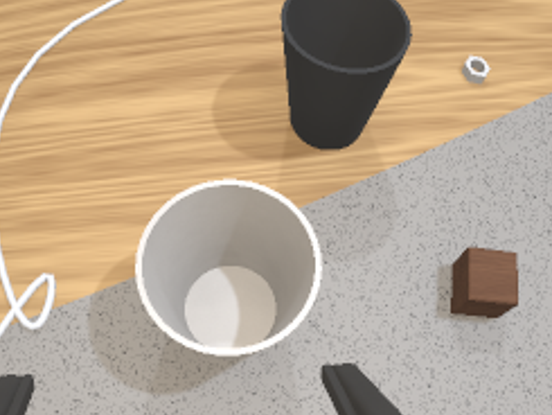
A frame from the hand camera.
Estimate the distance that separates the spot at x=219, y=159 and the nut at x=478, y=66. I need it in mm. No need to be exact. 225 mm
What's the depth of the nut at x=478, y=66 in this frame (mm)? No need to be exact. 435 mm
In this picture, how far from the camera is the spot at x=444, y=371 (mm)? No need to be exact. 337 mm
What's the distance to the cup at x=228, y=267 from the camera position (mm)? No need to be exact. 353 mm
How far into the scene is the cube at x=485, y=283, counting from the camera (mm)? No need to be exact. 327 mm
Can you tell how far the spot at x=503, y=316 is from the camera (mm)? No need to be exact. 353 mm
